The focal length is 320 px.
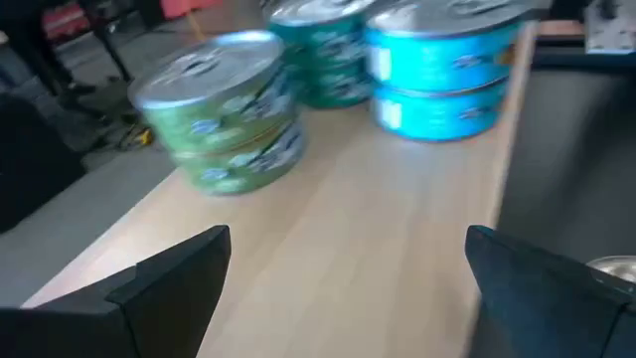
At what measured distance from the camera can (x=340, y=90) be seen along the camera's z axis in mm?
224

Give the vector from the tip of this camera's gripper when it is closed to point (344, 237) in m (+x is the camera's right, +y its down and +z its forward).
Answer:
(0.001, 0.007, 0.042)

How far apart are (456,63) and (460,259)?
0.319 feet

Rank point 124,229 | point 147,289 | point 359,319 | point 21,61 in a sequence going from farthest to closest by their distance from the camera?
1. point 21,61
2. point 124,229
3. point 359,319
4. point 147,289

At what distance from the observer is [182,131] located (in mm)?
161

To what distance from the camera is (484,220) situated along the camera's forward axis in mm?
142

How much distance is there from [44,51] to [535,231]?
320.1cm

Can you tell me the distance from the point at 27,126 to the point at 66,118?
55.7 cm

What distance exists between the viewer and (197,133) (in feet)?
0.529

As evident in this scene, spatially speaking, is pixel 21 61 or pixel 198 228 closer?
pixel 198 228

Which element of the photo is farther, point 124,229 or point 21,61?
point 21,61

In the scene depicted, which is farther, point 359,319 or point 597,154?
point 597,154

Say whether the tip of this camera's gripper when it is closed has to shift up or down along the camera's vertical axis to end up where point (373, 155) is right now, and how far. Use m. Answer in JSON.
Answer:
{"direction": "up", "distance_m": 0.034}

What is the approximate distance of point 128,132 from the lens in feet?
7.823

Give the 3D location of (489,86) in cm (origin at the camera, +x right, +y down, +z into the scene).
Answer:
(9.0, -5.1, 17.1)

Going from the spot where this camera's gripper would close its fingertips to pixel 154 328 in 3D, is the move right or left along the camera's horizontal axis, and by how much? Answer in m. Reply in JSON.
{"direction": "left", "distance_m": 0.045}

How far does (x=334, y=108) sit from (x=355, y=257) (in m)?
0.125

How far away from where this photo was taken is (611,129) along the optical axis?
36.1 cm

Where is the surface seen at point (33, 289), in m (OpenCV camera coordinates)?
(-1.299, 0.487, 1.439)

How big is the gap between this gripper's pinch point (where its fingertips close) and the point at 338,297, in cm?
3.5

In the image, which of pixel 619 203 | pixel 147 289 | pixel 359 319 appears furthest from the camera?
pixel 619 203

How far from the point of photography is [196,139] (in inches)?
6.46

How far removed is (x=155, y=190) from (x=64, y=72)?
10.260ft

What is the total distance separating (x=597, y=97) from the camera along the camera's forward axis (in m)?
0.403

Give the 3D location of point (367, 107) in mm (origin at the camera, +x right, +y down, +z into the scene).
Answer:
(32, -52, 226)

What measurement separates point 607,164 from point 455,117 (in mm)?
269

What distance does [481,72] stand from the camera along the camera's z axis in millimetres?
165
